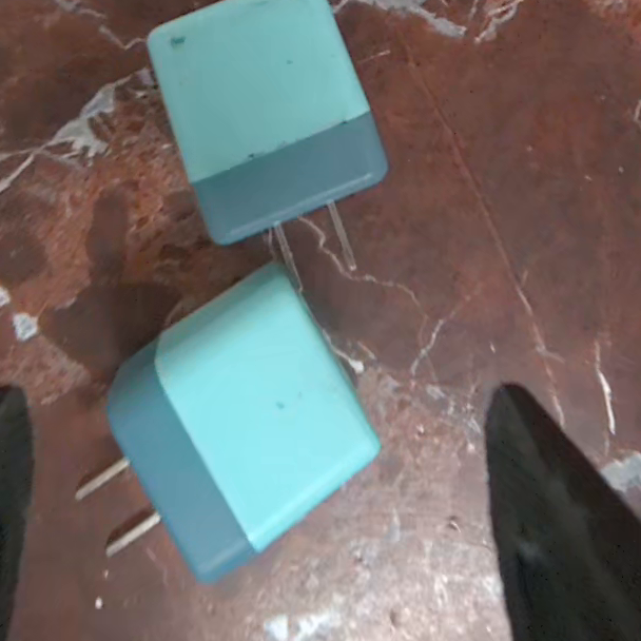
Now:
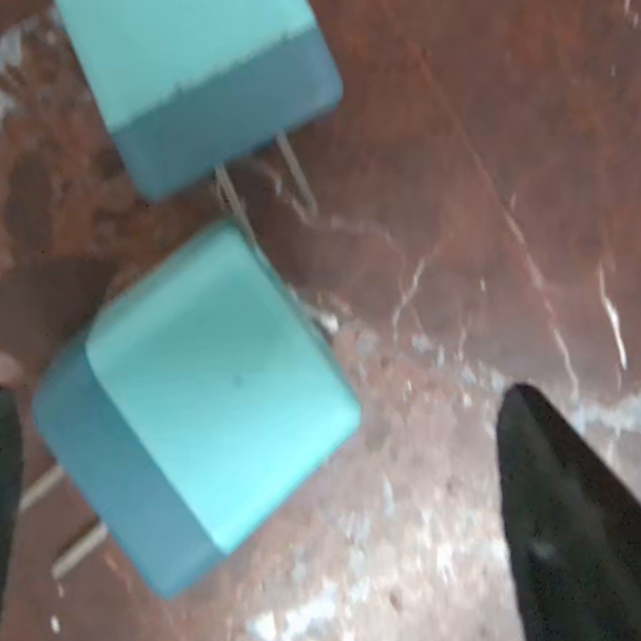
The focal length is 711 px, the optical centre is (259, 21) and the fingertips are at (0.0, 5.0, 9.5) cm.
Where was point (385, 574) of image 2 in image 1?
[388, 594]
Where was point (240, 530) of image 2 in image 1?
[271, 533]
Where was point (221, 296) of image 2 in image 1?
[269, 330]
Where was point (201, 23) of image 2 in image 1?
[276, 104]
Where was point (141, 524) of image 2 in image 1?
[190, 516]
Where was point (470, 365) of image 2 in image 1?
[476, 416]
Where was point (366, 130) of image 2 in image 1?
[400, 200]
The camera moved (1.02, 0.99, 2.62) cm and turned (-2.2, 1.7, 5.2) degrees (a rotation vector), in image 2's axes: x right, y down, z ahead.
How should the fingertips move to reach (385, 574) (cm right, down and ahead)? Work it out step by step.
Match in image 1: (388, 594)
Lens distortion: small, but non-square pixels can throw off triangulation
Estimated depth ≈ 14.8 cm
Right of the camera ≈ 2.6 cm
Down from the camera ≈ 10.8 cm
From the fingertips = (right, down, depth) - fingertips = (2.6, 10.8, 14.8) - (0.0, 5.0, 9.5) = (2.6, 5.8, 5.3) cm
Between the fingers? no
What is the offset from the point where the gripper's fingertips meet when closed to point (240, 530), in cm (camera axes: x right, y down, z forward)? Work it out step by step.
Match in image 1: (271, 533)
Lens distortion: small
With the camera's turn undone = (271, 533) rotated by (2.2, -1.7, -5.2) degrees = (294, 490)
Parallax in x = 294 - 240 = 54 px
Pixels from centre = 294 - 259 = 35 px
Depth = (focal length * move right - pixels from centre * move ahead) / parallax = (711 * 1.02 - 35 * 2.62) / 54 = (725.22 - 91.7) / 54 = 633.52 / 54 = 11.7 cm
Right of the camera ≈ -0.3 cm
Down from the camera ≈ 7.9 cm
From the fingertips = (right, down, depth) - fingertips = (-0.3, 7.9, 11.7) - (0.0, 5.0, 9.5) = (-0.3, 2.9, 2.2) cm
Between the fingers? no
